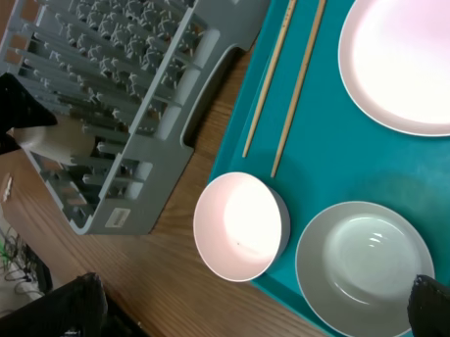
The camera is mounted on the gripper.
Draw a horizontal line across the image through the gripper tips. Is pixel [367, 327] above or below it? Below.
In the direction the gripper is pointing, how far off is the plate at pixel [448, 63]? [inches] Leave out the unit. 9.6
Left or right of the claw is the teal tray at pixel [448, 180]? right
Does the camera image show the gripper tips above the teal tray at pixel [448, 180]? No.
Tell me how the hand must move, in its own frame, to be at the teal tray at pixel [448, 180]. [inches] 6.9 right, 2.1 down, 7.5 forward
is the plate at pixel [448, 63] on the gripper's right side Yes.
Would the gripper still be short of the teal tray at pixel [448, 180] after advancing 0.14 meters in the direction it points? Yes.
